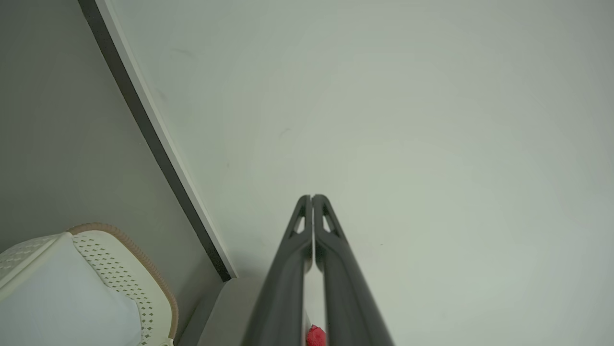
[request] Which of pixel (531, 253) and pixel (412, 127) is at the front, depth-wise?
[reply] Pixel (412, 127)
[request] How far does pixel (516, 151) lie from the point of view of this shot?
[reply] Around 0.560 m
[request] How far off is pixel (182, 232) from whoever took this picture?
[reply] Around 0.720 m
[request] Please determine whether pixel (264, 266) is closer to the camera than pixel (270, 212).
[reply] No
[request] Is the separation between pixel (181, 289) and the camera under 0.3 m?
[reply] No
